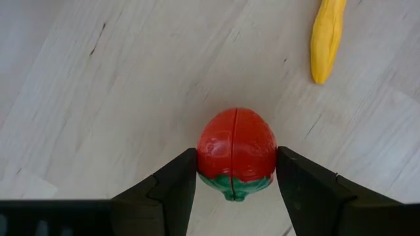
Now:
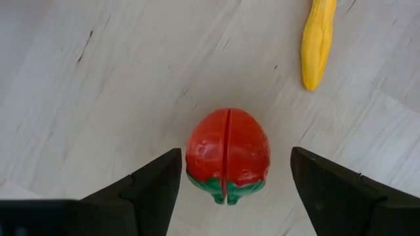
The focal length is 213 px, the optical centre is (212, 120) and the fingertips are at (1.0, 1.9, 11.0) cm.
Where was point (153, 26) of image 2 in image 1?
[164, 18]
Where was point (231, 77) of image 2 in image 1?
[241, 68]
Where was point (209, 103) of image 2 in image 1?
[219, 97]
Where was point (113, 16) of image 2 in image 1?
[125, 8]
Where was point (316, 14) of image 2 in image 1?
[327, 6]
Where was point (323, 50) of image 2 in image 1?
[332, 44]
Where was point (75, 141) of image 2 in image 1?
[87, 134]
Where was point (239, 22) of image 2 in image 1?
[249, 14]
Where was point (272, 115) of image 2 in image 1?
[280, 108]
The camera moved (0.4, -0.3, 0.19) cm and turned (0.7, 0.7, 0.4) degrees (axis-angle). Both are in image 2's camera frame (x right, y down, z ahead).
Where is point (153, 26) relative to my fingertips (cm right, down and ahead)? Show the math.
In image 1: (164, 18)
Lens distortion: small
With the camera's turn undone = (164, 18) rotated by (-0.7, -0.7, -0.4) degrees = (161, 21)
Parallax in x = 161 − 153 = 8 px, too small to triangulate
Depth by eye ≈ 11.7 cm
Right of the camera = (x − centre x) × depth ÷ focal length = (153 − 212) × 11.7 ÷ 213 = -3.2 cm
Down from the camera = (y − centre y) × depth ÷ focal length = (26 − 120) × 11.7 ÷ 213 = -5.2 cm
Offset = (right, down, depth) − fingertips = (-3.2, -5.2, 11.7) − (1.0, 1.9, 11.0) = (-4.2, -7.1, 0.7) cm
Would the fingertips close on that exact spot? no
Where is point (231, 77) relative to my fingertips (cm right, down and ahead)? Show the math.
In image 1: (241, 68)
Lens distortion: small
With the camera's turn undone = (241, 68) rotated by (-0.7, -0.7, -0.4) degrees = (238, 71)
Parallax in x = 238 − 231 = 7 px, too small to triangulate
Depth by eye ≈ 12.2 cm
Right of the camera = (x − centre x) × depth ÷ focal length = (231 − 212) × 12.2 ÷ 213 = 1.1 cm
Down from the camera = (y − centre y) × depth ÷ focal length = (77 − 120) × 12.2 ÷ 213 = -2.5 cm
Offset = (right, down, depth) − fingertips = (1.1, -2.5, 12.2) − (1.0, 1.9, 11.0) = (0.1, -4.4, 1.2) cm
Would the fingertips close on that exact spot? no
